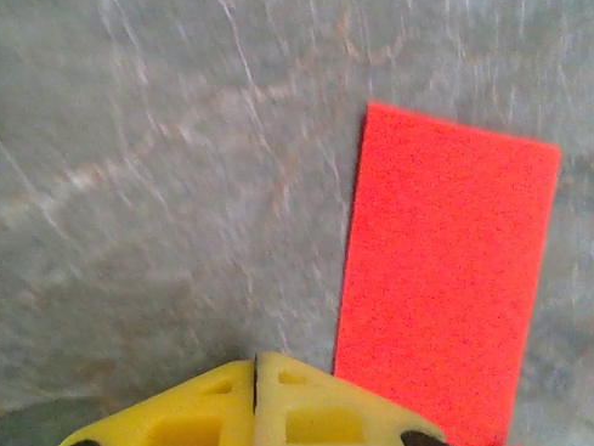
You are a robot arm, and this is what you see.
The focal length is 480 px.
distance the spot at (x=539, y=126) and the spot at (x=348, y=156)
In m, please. around 0.095m
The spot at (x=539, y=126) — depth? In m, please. around 0.167m
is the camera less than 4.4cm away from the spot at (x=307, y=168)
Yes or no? no
